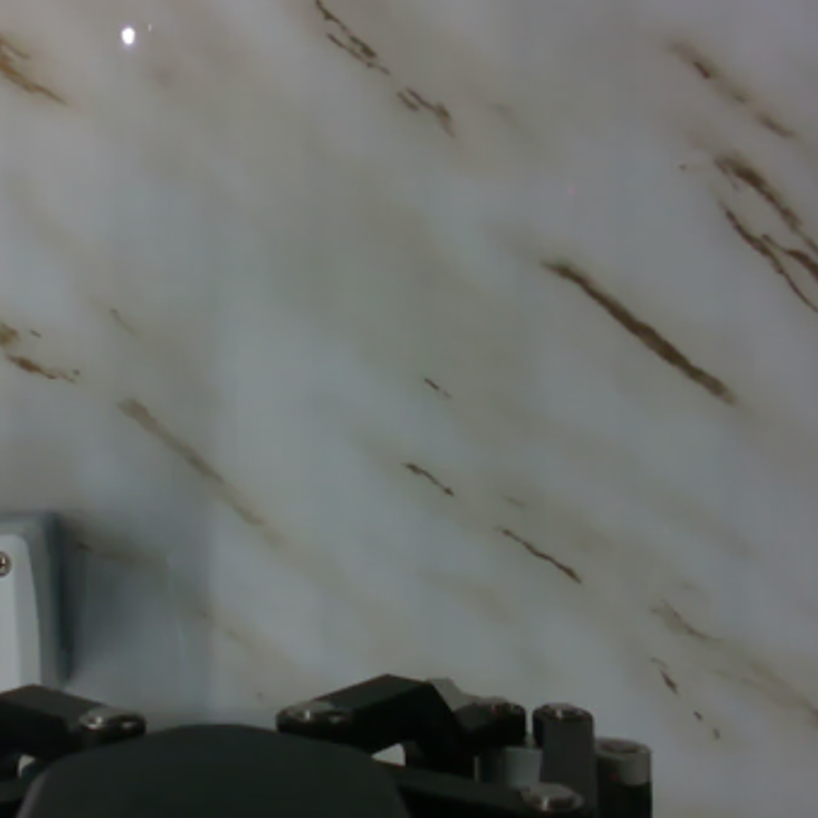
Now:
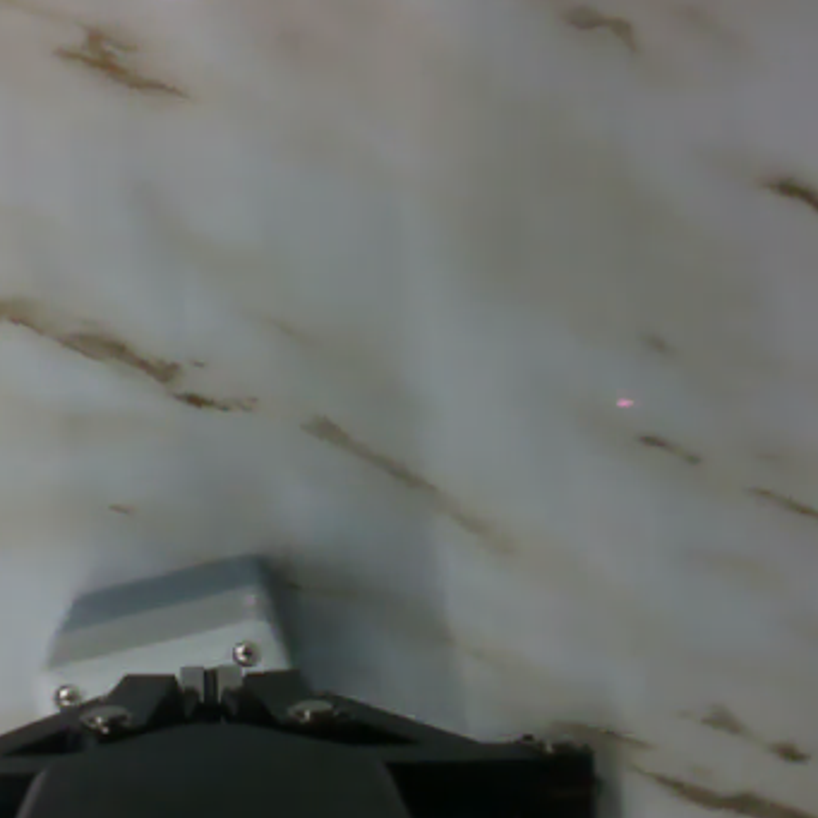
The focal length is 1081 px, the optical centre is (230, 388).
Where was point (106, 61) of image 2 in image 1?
[5, 63]
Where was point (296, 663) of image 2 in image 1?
[66, 617]
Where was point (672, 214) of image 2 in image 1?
[461, 277]
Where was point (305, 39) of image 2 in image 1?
[173, 77]
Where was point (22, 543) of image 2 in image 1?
out of view
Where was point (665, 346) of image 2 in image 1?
[439, 389]
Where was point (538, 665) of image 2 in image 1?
[287, 655]
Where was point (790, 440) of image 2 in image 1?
[537, 491]
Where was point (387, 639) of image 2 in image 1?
[156, 607]
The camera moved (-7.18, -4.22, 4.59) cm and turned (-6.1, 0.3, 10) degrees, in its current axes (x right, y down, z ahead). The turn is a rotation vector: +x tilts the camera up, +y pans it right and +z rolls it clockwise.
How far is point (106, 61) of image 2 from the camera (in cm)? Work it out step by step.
Match in image 1: (5, 63)
Lens distortion: small
Without the rotation = (5, 63) rotated by (6.1, -0.3, -10) degrees = (-75, -20)
Disparity in x = -75 - 106 = -181 px
Pixels from centre = -75 - 230 = -305 px
Depth = (focal length * move right - pixels from centre * move ahead) / disparity = (1081 * (-7.18) - (-305) * 4.59) / (-181) = (-7761.58 - (-1399.95)) / (-181) = -6361.63 / (-181) = 35.1 cm
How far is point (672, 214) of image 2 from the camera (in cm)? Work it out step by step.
Match in image 1: (461, 277)
Lens distortion: small
Without the rotation = (461, 277) rotated by (6.1, -0.3, -10) degrees = (426, 121)
Disparity in x = 426 - 672 = -246 px
Pixels from centre = 426 - 230 = 196 px
Depth = (focal length * move right - pixels from centre * move ahead) / disparity = (1081 * (-7.18) - 196 * 4.59) / (-246) = (-7761.58 - 899.64) / (-246) = -8661.22 / (-246) = 35.2 cm
